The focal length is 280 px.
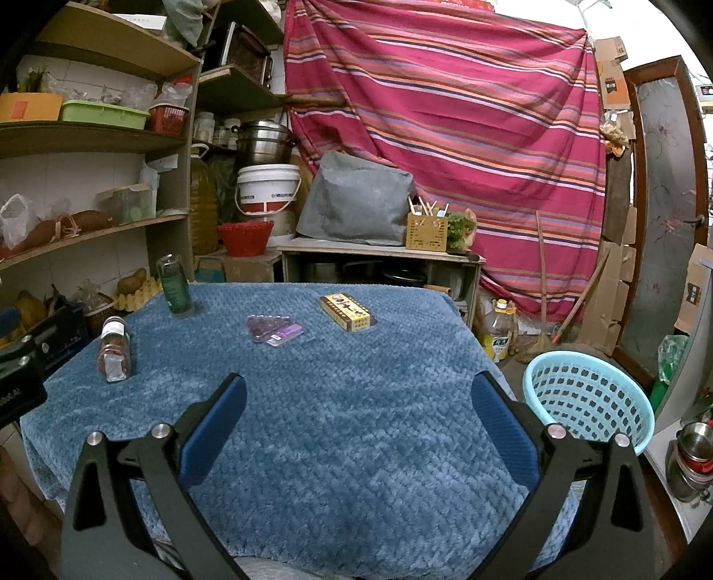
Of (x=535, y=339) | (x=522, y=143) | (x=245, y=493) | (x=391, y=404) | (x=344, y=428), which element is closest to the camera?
(x=245, y=493)

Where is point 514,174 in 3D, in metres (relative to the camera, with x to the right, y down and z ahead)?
(0.804, -0.608, 1.143)

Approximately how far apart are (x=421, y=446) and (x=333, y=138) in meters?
1.325

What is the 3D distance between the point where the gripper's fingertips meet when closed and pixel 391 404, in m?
0.185

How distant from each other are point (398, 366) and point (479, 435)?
15.5cm

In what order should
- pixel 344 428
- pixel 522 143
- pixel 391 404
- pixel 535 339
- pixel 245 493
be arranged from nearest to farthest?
pixel 245 493, pixel 344 428, pixel 391 404, pixel 522 143, pixel 535 339

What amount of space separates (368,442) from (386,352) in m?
0.176

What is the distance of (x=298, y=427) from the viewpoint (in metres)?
0.250

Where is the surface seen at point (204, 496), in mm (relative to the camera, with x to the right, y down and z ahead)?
(-126, 167, 152)

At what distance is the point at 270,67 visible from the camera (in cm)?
103.2

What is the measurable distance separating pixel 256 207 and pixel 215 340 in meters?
0.844

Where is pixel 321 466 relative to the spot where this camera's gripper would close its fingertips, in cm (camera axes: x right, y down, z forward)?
(-3.2, 11.5, 7.4)

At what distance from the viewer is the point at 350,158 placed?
3.304ft

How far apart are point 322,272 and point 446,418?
894 mm

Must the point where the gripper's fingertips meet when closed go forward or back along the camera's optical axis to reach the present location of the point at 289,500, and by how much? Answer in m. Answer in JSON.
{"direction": "forward", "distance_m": 0.036}

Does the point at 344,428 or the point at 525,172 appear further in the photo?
the point at 525,172

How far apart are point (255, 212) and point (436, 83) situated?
104.3 cm

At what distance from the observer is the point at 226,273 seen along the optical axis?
91.0cm

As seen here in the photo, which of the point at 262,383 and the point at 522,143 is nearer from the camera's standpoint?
the point at 262,383

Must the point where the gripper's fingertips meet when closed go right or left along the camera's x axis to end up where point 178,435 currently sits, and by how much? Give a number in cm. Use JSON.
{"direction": "left", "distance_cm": 5.6}

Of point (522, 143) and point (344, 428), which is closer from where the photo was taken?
point (344, 428)

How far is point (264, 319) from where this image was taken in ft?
1.587

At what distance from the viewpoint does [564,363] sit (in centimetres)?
36.7

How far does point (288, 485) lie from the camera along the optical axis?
7.09 inches

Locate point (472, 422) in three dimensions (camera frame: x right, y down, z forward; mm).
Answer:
(121, 137, 249)

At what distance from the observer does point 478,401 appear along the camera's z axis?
0.321ft

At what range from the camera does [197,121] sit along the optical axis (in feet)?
3.063
